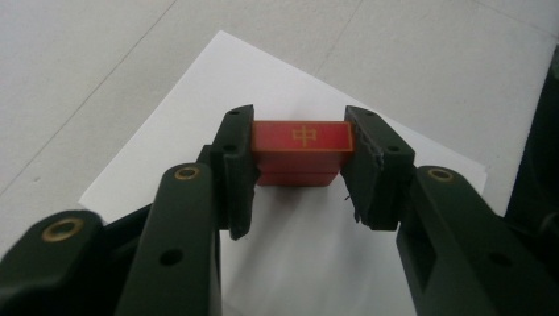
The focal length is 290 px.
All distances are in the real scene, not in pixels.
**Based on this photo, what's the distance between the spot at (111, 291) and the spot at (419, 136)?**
13.7 cm

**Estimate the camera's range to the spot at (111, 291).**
6.0 cm

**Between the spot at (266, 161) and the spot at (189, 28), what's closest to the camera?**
The spot at (266, 161)

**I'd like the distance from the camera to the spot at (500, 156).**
13.9 cm

